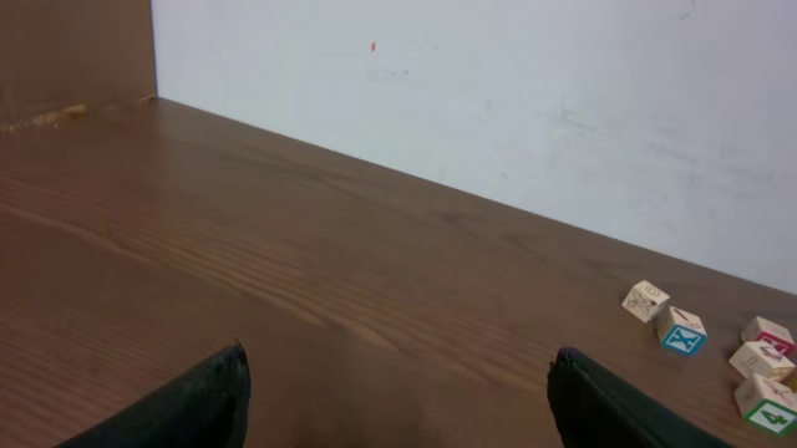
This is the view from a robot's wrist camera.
[request] lateral delta fingertips to the apple-marked block located at [645, 299]
[reply] 261 mm right.
[request] how far do I still have to push forward to be even with the apple-marked block located at [645, 299]
[reply] Approx. 280 mm.
